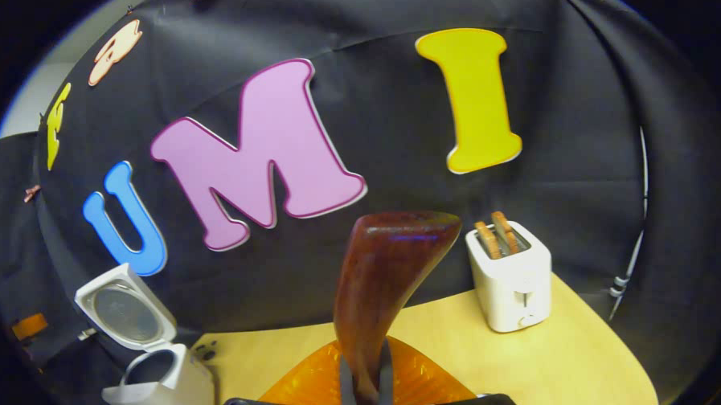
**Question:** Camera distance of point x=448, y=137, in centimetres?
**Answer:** 41.4

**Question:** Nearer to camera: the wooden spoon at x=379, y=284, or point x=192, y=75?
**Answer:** wooden spoon at x=379, y=284

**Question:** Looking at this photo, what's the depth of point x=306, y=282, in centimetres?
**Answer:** 54.3

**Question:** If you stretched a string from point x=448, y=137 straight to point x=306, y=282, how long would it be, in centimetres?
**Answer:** 45.1

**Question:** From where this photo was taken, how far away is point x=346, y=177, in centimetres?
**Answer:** 43.8

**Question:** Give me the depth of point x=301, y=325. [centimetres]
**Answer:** 62.5

